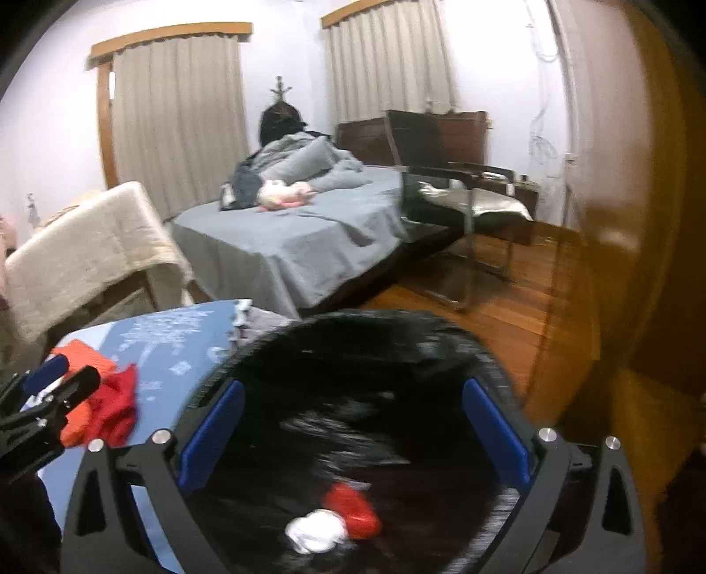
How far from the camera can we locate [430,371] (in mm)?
280

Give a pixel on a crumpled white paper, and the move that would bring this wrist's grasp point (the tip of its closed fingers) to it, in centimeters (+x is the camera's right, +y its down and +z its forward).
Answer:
(316, 532), offset (-4.5, 23.6, 10.1)

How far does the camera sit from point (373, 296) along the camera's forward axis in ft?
4.50

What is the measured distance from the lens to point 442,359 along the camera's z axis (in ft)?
0.89

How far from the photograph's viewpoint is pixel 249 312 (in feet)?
1.62

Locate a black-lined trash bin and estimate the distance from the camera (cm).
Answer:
(353,353), 35.6 cm

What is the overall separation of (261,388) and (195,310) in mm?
233

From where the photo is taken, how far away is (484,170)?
4.069ft

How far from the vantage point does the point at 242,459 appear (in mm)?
259

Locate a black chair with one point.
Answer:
(441, 186)

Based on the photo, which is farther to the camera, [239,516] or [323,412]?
[323,412]

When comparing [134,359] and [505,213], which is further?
[505,213]

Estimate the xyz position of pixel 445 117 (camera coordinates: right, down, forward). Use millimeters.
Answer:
(840, -1677, 1952)

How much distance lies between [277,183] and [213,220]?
1.551 feet

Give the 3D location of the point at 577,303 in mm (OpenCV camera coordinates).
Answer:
(411, 3, 371)

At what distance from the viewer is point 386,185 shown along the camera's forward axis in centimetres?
156.9

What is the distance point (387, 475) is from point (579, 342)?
0.32 meters

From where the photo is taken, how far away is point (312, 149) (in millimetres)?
1502

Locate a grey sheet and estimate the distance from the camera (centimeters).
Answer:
(287, 239), 91.1 centimeters

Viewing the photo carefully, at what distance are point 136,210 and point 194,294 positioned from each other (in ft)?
3.99

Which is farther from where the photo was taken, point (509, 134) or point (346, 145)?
point (346, 145)
